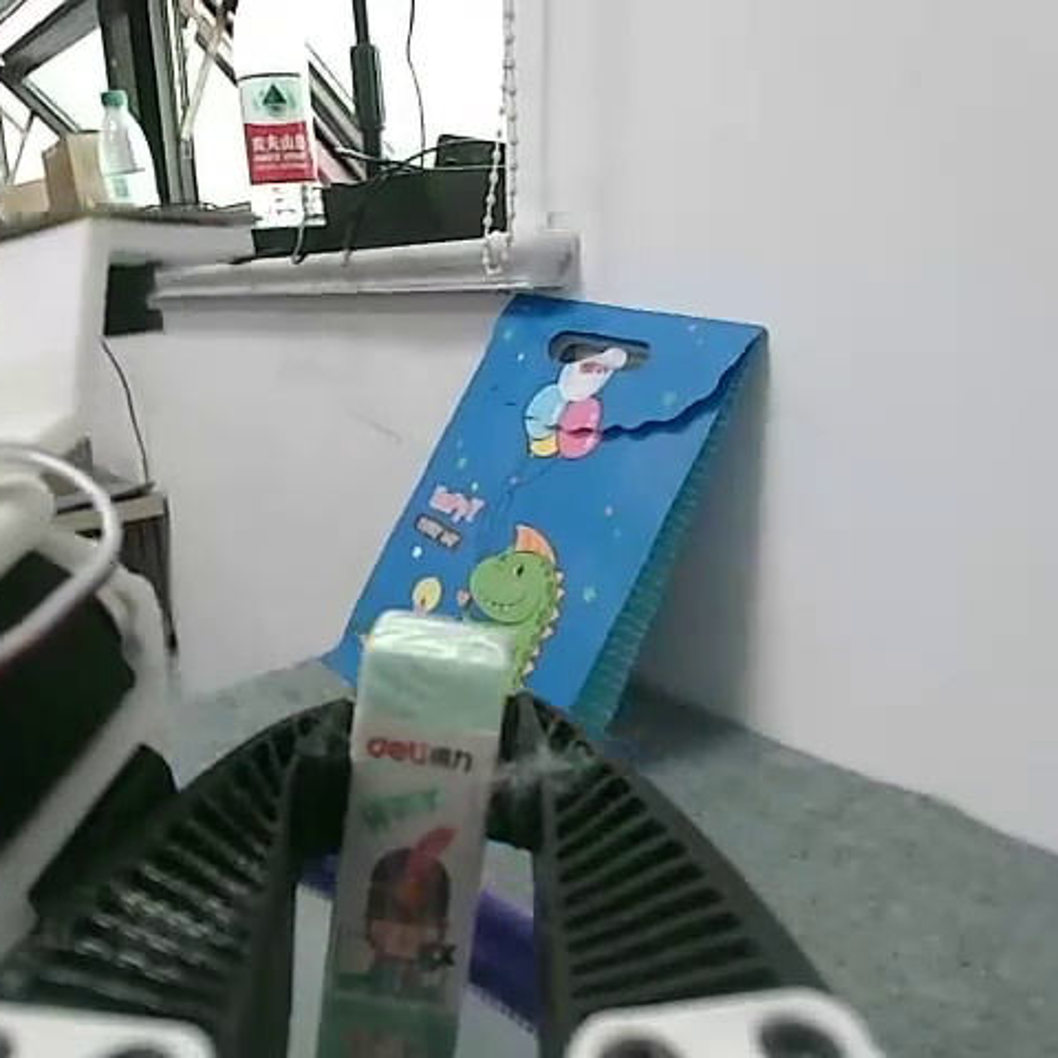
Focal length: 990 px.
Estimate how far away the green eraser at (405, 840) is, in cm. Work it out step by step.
Real size: about 1.7 cm
Edge pixels: (342, 832), (484, 850)
Size in the image = sqrt((484 - 342)^2 + (850 - 832)^2) = 143 px
Distance = focal length * real size / size in the image = 990 * 1.7 / 143 = 11.8 cm
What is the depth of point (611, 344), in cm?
54.5
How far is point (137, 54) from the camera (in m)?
1.321
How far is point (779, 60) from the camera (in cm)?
46.6
